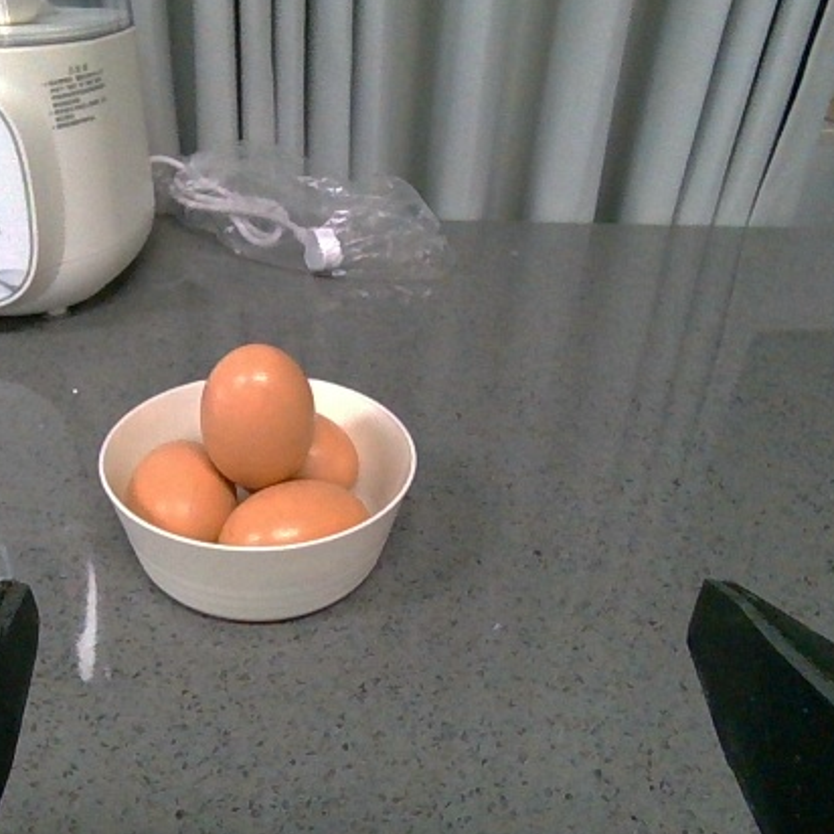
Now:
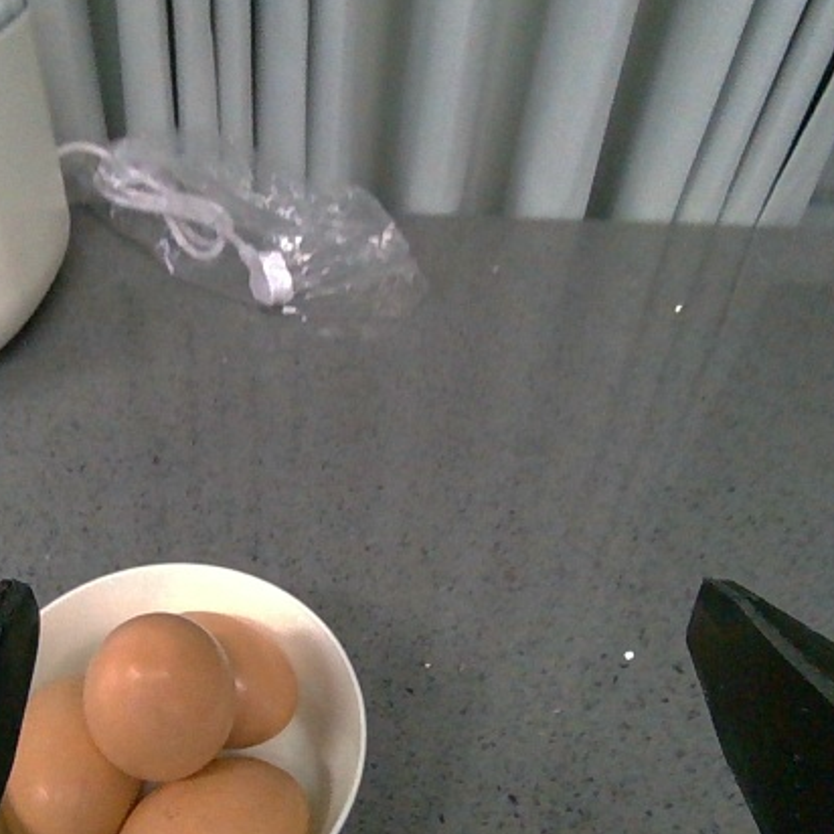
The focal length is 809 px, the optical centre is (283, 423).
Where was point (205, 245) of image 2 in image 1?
[265, 235]
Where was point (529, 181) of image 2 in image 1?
[543, 190]
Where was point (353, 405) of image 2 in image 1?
[395, 332]
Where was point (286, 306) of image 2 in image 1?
[336, 270]
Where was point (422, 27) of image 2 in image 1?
[447, 57]
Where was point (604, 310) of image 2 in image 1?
[611, 277]
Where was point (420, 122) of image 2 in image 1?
[447, 139]
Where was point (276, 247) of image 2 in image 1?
[327, 221]
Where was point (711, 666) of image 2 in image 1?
on the gripper
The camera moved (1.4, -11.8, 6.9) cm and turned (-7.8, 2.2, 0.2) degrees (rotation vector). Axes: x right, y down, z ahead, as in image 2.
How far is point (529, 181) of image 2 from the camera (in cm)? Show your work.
In image 1: (543, 190)
Lens distortion: small
Corrected for the turn = (543, 190) rotated by (7.8, -2.2, -0.2) degrees = (520, 68)
Disparity in y = 68 − 181 = -113 px
Pixels from centre = 68 − 423 = -355 px
Depth = (focal length × move down − pixels from centre × move ahead) ÷ disparity = (809 × (-11.8) − (-355) × 6.9) ÷ (-113) = (-9546.2 − (-2449.5)) ÷ (-113) = -7096.7 ÷ (-113) = 62.8 cm
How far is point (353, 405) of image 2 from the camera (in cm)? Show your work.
In image 1: (395, 332)
Lens distortion: small
Corrected for the turn = (395, 332) rotated by (7.8, -2.2, -0.2) degrees = (365, 218)
Disparity in y = 218 − 405 = -187 px
Pixels from centre = 218 − 423 = -205 px
Depth = (focal length × move down − pixels from centre × move ahead) ÷ disparity = (809 × (-11.8) − (-205) × 6.9) ÷ (-187) = (-9546.2 − (-1414.5)) ÷ (-187) = -8131.7 ÷ (-187) = 43.5 cm
